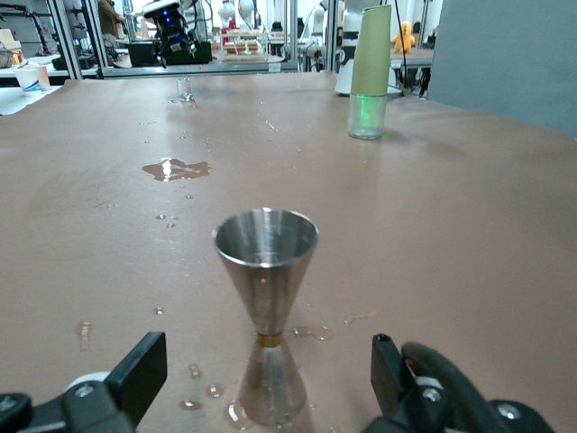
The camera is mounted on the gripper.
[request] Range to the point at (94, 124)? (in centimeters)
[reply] 82.8 cm.
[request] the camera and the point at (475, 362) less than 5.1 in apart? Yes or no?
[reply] No.
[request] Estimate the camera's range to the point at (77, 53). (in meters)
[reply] 1.439 m.
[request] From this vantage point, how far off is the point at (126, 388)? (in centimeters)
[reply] 11.6 cm.
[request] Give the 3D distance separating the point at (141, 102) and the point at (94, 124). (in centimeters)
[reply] 27.8 cm.
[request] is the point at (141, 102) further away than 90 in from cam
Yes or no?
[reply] No.
